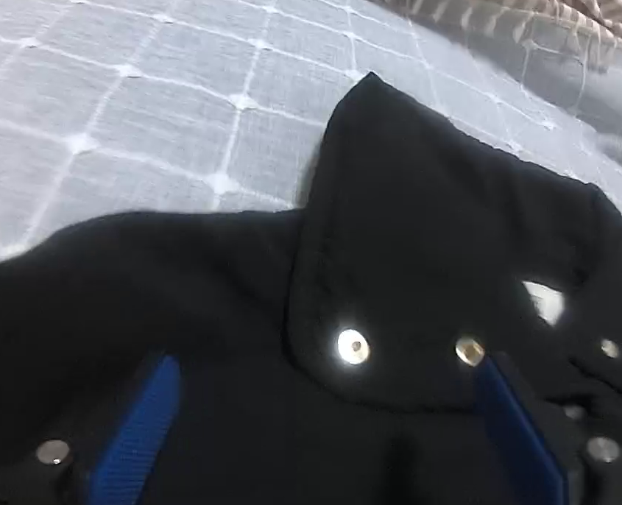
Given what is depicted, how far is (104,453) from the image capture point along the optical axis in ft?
0.241

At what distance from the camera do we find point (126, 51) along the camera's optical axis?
23.5cm

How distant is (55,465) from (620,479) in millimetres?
101

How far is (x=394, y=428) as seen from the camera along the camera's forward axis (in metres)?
0.144

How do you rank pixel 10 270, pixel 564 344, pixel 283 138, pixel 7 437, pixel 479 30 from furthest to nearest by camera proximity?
pixel 479 30, pixel 283 138, pixel 564 344, pixel 10 270, pixel 7 437

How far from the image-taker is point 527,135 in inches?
14.10

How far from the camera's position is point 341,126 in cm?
20.8

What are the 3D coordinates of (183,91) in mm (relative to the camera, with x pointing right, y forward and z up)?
(-70, 229, 87)

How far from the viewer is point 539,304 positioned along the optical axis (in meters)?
0.203

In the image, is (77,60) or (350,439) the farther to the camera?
(77,60)

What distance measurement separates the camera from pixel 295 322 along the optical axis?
0.153m

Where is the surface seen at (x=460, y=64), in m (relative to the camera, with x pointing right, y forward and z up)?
(0.143, 0.395, 0.182)

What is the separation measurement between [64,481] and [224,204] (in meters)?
0.143

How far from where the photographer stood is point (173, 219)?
0.154 meters

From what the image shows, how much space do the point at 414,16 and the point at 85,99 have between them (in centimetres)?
35.8

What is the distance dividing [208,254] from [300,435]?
0.219ft

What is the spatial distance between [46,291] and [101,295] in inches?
0.71

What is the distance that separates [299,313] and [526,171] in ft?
0.682

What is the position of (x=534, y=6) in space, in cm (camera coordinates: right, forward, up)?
(23.2, 38.3, 25.8)

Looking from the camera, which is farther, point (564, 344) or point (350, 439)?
point (564, 344)

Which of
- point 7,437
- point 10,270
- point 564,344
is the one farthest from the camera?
point 564,344

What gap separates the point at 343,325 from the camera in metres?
0.159
